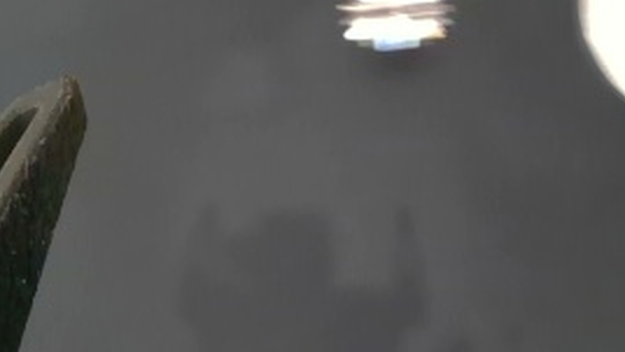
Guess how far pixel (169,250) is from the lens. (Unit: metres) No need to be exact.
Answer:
The depth is 0.42 m.
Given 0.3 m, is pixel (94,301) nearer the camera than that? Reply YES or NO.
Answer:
NO.
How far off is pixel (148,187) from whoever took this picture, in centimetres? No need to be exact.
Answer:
Roughly 42 cm from the viewpoint.
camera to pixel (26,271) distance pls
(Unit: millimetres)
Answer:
102 mm from the camera.
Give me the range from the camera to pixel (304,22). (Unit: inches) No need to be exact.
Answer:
17 in, roughly.
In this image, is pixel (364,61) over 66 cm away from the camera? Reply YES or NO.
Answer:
NO.
